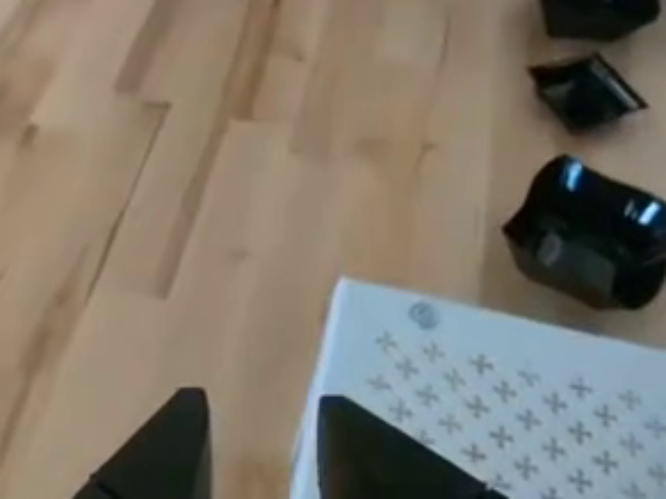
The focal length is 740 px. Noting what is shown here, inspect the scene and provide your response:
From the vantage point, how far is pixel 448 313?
0.262m

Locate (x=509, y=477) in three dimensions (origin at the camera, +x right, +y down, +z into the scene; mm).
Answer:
(52, 69, 231)

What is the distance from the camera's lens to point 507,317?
26.5 centimetres

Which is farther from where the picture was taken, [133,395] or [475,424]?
[133,395]

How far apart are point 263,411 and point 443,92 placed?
28.6cm

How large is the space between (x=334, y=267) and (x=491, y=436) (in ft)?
0.748

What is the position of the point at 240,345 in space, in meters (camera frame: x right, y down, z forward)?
(-0.053, 0.054, 0.413)

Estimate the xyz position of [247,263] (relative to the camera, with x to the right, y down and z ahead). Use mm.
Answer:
(-53, 8, 447)

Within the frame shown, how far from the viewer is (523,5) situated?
0.635 m

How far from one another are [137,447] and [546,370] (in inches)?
7.77

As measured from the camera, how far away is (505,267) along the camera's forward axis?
47.8 centimetres

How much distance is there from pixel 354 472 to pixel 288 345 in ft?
1.104

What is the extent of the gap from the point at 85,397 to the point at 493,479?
0.764ft

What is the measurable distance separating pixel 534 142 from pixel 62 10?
0.362 m

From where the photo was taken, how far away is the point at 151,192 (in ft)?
1.530

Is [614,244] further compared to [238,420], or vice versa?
[614,244]

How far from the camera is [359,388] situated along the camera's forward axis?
0.240 m

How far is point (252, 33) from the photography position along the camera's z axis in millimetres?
569

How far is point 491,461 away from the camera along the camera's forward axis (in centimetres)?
23.3

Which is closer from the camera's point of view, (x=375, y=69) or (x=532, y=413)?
(x=532, y=413)

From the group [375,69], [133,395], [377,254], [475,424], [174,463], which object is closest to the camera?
[174,463]

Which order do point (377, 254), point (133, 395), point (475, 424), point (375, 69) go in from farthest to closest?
1. point (375, 69)
2. point (377, 254)
3. point (133, 395)
4. point (475, 424)

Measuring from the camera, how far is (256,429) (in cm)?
38.6
